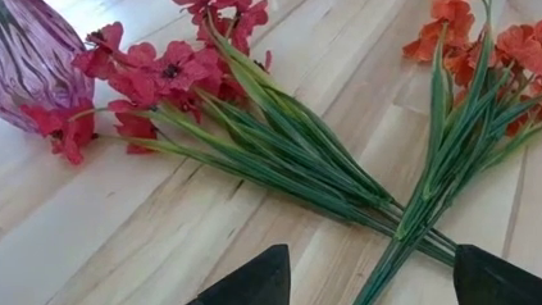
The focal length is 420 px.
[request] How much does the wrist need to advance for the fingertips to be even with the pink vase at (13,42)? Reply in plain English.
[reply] Roughly 11.4 centimetres.
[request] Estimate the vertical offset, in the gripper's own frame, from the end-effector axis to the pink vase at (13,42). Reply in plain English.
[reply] It's 5.7 centimetres up.
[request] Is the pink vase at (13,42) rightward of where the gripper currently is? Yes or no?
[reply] no
